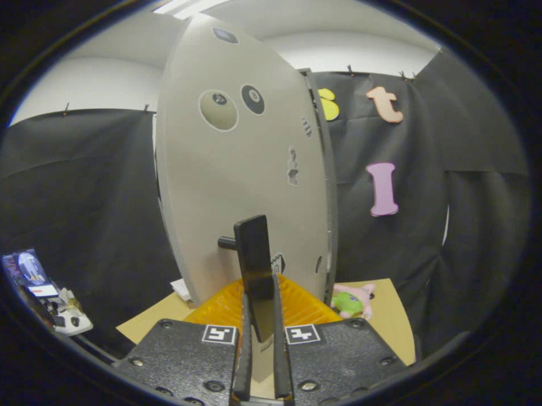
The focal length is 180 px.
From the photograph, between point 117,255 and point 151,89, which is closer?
point 117,255

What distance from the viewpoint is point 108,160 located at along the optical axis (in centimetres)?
78.5

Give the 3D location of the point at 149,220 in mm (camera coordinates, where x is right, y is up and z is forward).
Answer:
(-785, -126, 1015)

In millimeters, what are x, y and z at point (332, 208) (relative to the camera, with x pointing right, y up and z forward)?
(141, -15, 408)

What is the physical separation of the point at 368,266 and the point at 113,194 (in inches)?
63.18

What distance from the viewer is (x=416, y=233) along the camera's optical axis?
80.6cm

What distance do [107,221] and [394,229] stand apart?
5.475 ft

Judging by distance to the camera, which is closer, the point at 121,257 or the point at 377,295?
the point at 377,295

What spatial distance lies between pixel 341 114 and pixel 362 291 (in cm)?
98.5

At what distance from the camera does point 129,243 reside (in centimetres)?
88.0

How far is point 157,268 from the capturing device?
100.1cm

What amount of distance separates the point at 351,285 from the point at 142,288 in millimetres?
1282

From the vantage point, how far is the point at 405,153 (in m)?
0.768

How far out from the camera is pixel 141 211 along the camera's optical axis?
97.8 centimetres

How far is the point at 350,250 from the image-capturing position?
93.2cm

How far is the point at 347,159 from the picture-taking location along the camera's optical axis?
87.8 cm
